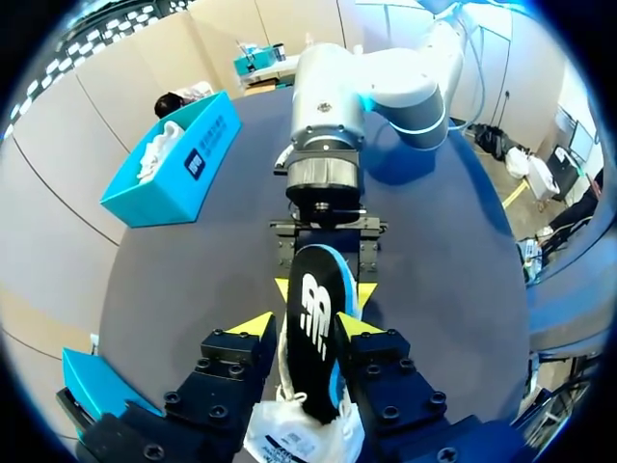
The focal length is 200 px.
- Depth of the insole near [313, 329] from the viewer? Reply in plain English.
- The z-distance from the camera to the insole near [313, 329] is 5.2 in.
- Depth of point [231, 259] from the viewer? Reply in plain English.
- The z-distance from the camera to point [231, 259] is 12.7 in.
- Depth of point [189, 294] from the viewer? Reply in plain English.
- The z-distance from the camera to point [189, 294] is 12.0 in.
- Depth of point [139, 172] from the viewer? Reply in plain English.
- The z-distance from the camera to point [139, 172] is 16.9 in.
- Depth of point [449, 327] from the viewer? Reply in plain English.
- The z-distance from the camera to point [449, 327] is 8.2 in.
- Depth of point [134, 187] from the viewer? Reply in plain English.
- The z-distance from the camera to point [134, 187] is 10.9 in.
